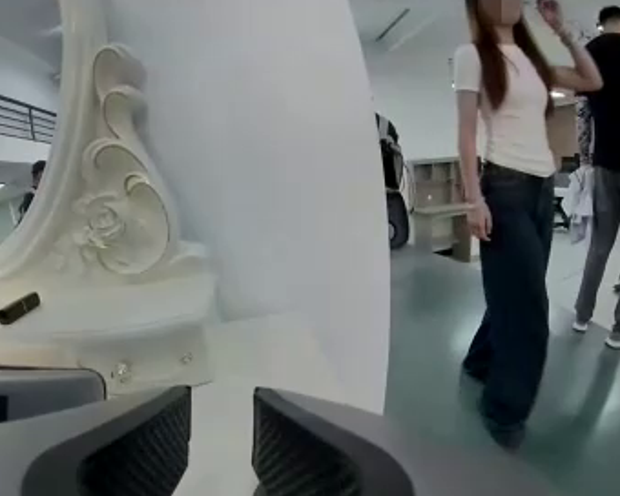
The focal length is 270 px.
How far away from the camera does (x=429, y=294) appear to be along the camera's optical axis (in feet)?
7.622

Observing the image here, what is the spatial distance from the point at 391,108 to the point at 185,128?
11.738ft

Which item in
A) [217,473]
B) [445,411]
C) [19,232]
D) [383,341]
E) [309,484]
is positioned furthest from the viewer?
[445,411]

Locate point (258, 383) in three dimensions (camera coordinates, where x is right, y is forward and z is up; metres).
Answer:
(-0.049, 0.268, -0.143)

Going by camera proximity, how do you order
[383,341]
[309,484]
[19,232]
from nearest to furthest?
[309,484], [19,232], [383,341]

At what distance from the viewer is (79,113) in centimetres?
24.8

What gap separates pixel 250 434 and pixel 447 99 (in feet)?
12.891

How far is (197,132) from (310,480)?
0.382 meters

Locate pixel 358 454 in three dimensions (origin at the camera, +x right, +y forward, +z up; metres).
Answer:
(0.015, 0.062, -0.051)

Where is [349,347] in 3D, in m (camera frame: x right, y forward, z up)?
(0.073, 0.478, -0.171)

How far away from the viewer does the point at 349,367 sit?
19.12 inches

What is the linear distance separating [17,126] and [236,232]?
524.3 centimetres

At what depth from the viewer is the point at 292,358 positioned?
315 mm

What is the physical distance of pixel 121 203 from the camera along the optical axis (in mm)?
294

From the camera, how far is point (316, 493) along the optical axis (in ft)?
0.211

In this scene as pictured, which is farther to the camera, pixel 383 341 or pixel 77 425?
pixel 383 341

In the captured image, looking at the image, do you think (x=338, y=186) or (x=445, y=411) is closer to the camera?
(x=338, y=186)

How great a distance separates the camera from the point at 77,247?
289 millimetres

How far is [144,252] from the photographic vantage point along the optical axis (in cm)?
31.2

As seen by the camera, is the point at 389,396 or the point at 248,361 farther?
the point at 389,396

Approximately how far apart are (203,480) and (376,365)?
40.6cm

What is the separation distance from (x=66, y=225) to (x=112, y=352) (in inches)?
8.13

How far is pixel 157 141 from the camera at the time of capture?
0.327m
